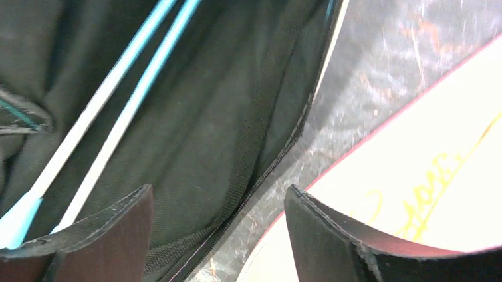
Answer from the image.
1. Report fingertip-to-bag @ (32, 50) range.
Approximately 0.155 metres
